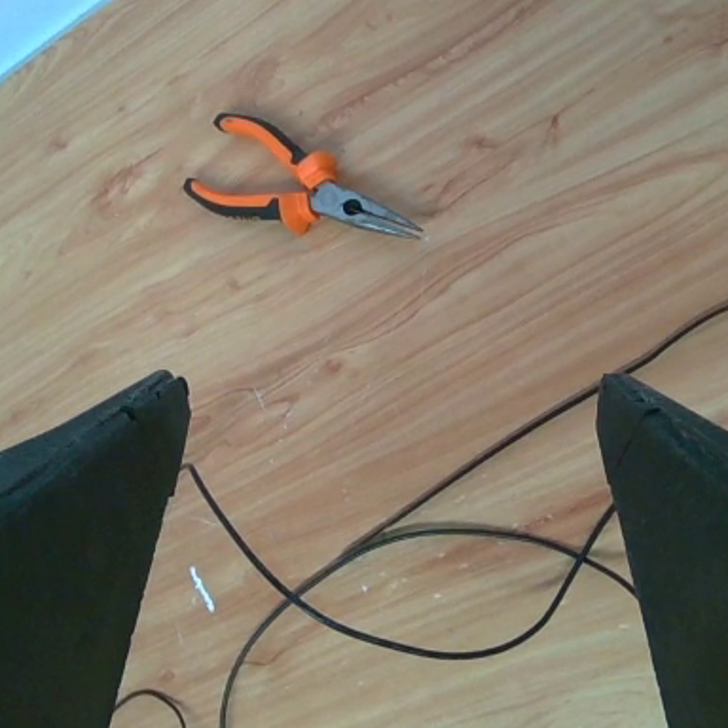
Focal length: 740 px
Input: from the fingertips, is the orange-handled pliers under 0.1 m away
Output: No.
